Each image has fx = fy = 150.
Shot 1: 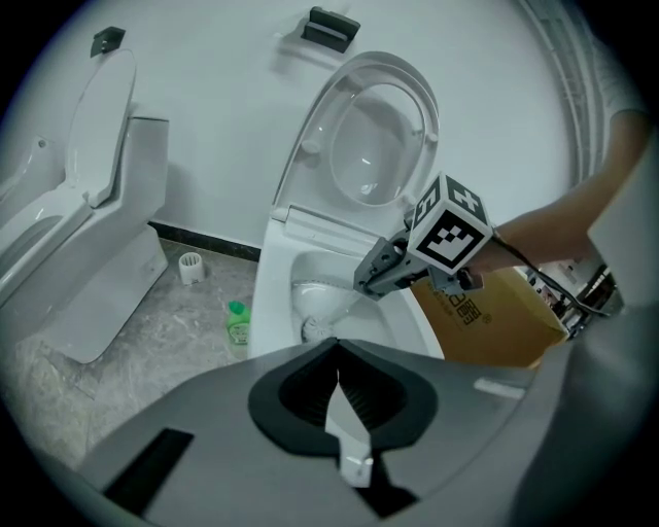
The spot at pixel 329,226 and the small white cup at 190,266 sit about 59.8 cm from each other.
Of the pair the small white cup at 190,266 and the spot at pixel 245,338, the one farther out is the small white cup at 190,266.
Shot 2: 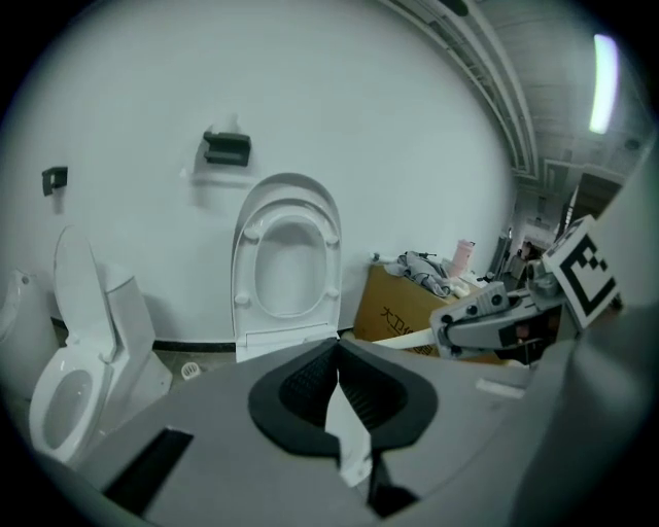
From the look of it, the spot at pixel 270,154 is 54.8 cm from the camera.
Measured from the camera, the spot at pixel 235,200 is 56.9 cm away.
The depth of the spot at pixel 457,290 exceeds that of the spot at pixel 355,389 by 56.2 cm.
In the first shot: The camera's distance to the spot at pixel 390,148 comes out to 37.6 cm.
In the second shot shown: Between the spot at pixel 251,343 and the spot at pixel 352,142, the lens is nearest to the spot at pixel 251,343.
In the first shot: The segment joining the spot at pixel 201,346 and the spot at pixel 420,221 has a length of 68.6 cm.
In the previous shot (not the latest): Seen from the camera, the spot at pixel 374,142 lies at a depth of 36.2 cm.
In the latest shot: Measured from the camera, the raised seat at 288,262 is 53.1 cm away.
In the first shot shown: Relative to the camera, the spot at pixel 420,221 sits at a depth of 15.1 cm.
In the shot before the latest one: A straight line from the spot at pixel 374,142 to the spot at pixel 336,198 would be 20.7 cm long.
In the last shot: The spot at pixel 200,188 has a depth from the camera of 49.5 cm.
